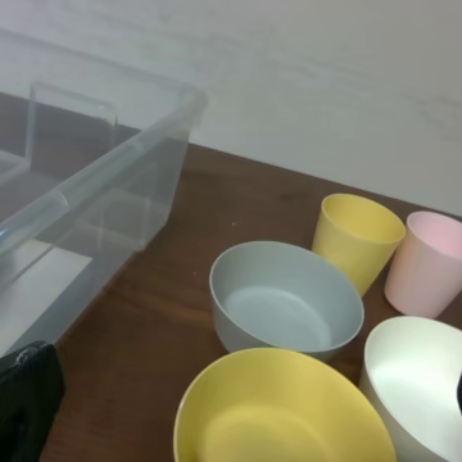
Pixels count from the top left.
With the camera unmoved, the horizontal direction the pink cup near x=442, y=254 must move in to be centred is left.
In this photo, the way the pink cup near x=442, y=254 must go, left or right, to reach the yellow bowl near x=271, y=408 is left.
Along the image's vertical axis, the yellow bowl near x=271, y=408 is displaced from the yellow cup near x=348, y=245 in this direction: down.
from the camera's view, the yellow bowl near x=271, y=408 is, relative to the yellow cup near x=348, y=245, on the left.
Side of the grey bowl near x=285, y=297 the gripper is on (as seen in the image): left
The vertical direction in the picture that takes the grey bowl near x=285, y=297 to the yellow bowl near x=271, y=408 is down.
